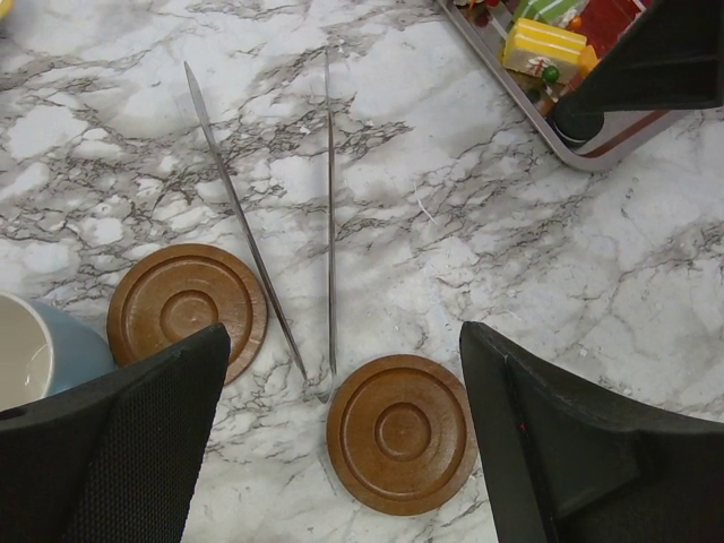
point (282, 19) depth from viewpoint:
38.9 cm
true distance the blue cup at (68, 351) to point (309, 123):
24.3 cm
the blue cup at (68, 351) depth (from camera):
22.9 cm
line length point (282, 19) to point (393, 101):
12.3 cm
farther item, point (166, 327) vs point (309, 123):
point (309, 123)
